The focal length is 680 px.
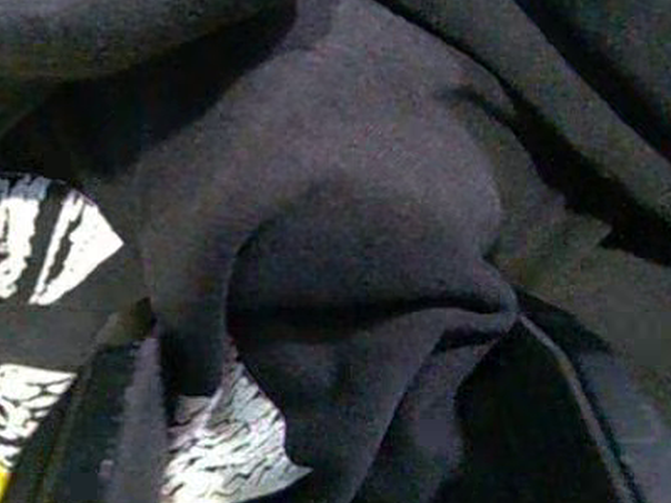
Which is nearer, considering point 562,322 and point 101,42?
point 101,42

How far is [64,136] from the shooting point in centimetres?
9.1

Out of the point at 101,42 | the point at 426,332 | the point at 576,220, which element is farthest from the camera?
the point at 576,220

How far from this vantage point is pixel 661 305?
111 millimetres

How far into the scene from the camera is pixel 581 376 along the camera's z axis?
3.30 inches

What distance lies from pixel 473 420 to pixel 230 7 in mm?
66

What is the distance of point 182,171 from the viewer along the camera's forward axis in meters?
0.08

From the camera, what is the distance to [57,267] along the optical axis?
0.336 feet

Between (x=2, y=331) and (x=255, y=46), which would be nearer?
(x=255, y=46)

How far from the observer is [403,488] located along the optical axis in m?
0.10

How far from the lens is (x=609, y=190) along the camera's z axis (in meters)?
0.10

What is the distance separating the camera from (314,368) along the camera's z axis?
0.09 m

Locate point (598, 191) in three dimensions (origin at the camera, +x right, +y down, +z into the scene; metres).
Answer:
(0.038, -0.009, 0.103)

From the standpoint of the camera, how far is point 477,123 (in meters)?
0.10

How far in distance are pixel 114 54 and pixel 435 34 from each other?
48 millimetres

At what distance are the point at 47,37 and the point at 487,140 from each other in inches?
2.39

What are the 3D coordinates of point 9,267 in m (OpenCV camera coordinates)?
(-0.052, 0.003, 0.102)

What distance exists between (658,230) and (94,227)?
8.5 centimetres

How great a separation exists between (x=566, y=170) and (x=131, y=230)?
0.208 feet

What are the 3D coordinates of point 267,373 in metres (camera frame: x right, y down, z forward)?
(-0.009, 0.016, 0.091)

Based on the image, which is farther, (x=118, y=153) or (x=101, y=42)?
(x=118, y=153)

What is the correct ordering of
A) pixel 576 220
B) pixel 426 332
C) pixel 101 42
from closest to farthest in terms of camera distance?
1. pixel 101 42
2. pixel 426 332
3. pixel 576 220
